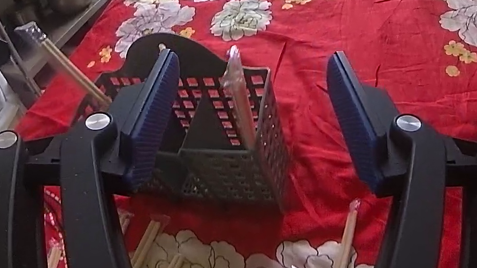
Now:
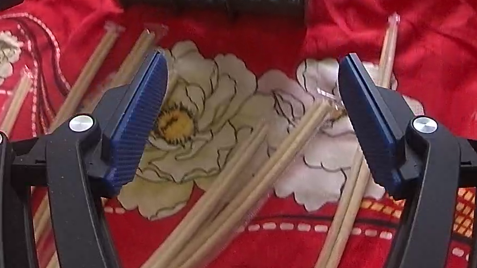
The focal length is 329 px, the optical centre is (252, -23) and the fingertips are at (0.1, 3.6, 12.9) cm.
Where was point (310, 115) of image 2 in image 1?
out of view
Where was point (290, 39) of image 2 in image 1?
[270, 226]
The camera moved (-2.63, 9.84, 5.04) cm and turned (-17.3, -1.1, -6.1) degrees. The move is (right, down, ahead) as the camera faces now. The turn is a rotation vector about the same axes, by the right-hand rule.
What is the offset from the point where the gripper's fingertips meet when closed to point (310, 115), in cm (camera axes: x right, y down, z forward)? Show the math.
Match in image 1: out of view, so can't triangulate
Estimated depth ~ 18.5 cm
Right of the camera ~ 3.5 cm
Down from the camera ~ 8.4 cm
Offset = (right, down, depth) - fingertips = (3.5, 8.4, 18.5) - (0.1, 3.6, 12.9) = (3.4, 4.8, 5.6) cm
Would closing now pinch that exact spot? no
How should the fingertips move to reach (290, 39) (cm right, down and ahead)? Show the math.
Match in image 1: (270, 226)
Lens distortion: too large to triangulate
Estimated depth ~ 23.4 cm
Right of the camera = (x - centre x) * depth / focal length = (290 - 252) * 23.4 / 329 = 2.7 cm
Down from the camera = (y - centre y) * depth / focal length = (39 - (-23)) * 23.4 / 329 = 4.4 cm
Offset = (right, down, depth) - fingertips = (2.7, 4.4, 23.4) - (0.1, 3.6, 12.9) = (2.6, 0.8, 10.5) cm
Would closing now pinch that exact spot? no
